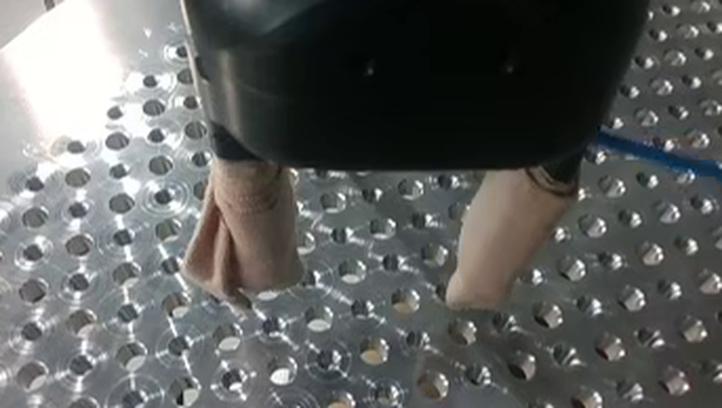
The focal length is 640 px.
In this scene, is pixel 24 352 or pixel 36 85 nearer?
pixel 24 352

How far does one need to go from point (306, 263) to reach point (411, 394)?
2.13 inches

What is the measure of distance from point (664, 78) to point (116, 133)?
8.57 inches

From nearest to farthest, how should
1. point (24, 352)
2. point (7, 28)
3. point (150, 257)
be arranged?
point (24, 352) → point (150, 257) → point (7, 28)

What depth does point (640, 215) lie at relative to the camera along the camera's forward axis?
0.744ft

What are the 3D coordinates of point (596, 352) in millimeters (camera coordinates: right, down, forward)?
(72, 46, 197)

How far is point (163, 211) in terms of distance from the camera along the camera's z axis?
21.9 centimetres

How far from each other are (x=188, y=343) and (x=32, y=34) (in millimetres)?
156

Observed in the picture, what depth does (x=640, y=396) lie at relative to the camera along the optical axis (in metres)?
0.190

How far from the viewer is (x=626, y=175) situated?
0.237m

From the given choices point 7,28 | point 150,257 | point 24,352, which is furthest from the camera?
point 7,28

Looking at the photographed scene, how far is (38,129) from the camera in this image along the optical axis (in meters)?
0.236

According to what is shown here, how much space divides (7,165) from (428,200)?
150 mm

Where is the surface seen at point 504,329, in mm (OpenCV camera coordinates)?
(45, 39, 200)

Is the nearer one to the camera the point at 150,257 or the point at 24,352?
the point at 24,352

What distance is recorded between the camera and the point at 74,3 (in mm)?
276

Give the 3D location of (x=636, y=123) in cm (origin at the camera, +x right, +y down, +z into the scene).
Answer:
(10.7, -3.1, 25.3)

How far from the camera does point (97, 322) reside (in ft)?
0.636

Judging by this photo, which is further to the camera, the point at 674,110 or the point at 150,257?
the point at 674,110

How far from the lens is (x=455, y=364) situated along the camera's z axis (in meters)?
0.192

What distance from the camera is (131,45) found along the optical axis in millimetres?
264

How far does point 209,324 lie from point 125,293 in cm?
3.0

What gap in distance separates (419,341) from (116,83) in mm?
155
